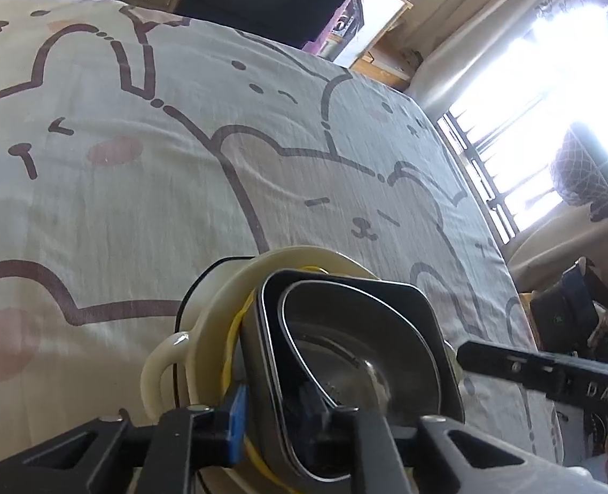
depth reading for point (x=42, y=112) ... 27.5 centimetres
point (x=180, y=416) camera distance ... 8.9 centimetres
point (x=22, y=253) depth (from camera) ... 21.5 centimetres
